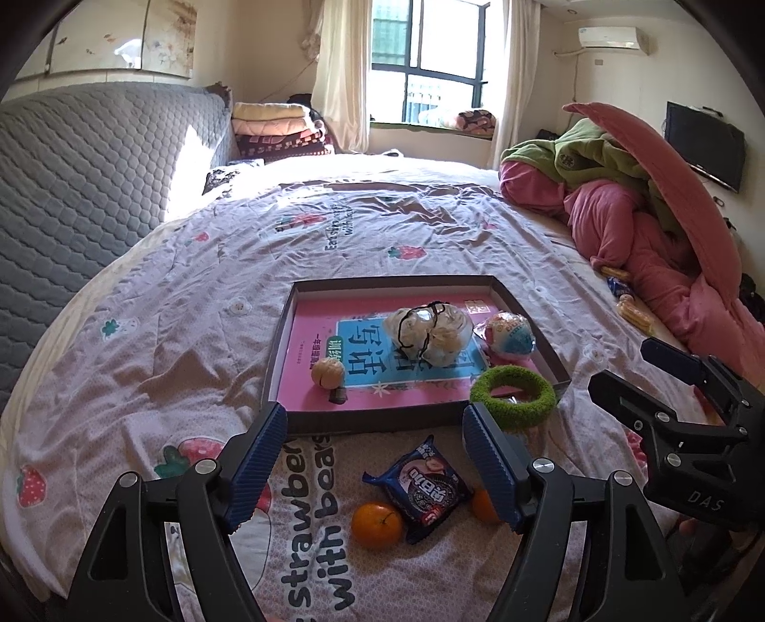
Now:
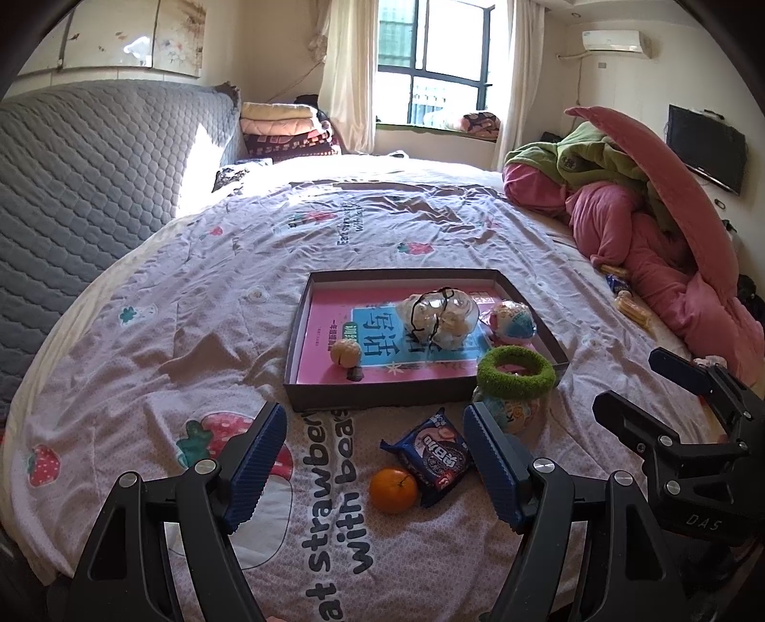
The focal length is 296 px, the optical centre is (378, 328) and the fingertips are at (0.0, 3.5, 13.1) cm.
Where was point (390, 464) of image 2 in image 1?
[374, 497]
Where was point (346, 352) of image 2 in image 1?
[328, 373]
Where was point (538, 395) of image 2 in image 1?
[537, 423]
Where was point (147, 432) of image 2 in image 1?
[125, 456]
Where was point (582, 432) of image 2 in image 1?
[583, 455]
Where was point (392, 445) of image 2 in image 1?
[375, 477]
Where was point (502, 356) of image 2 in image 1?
[498, 377]
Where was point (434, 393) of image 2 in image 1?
[423, 418]
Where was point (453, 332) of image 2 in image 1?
[444, 348]
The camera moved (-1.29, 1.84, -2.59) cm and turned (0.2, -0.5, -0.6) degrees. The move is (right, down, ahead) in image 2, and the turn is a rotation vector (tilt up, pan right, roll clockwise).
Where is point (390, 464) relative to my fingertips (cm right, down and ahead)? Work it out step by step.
Same point in image 1: (374, 497)
Lens distortion: too large to triangulate
Depth by eye ≈ 23.4 cm
Right of the camera ≈ 1.1 cm
Down from the camera ≈ 11.6 cm
From the fingertips = (right, down, depth) - fingertips = (1.1, 11.6, 23.4) - (0.0, 3.5, 13.1) = (1.1, 8.1, 10.3) cm
If I closed now, would that point be between the fingertips? no
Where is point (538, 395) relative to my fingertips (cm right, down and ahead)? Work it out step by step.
Same point in image 1: (537, 423)
Lens distortion: too large to triangulate
Depth by eye ≈ 22.2 cm
Right of the camera ≈ 13.7 cm
Down from the camera ≈ 5.8 cm
From the fingertips = (right, down, depth) - fingertips = (13.7, 5.8, 22.2) - (0.0, 3.5, 13.1) = (13.7, 2.3, 9.1) cm
If I closed now, would that point be between the fingertips? no
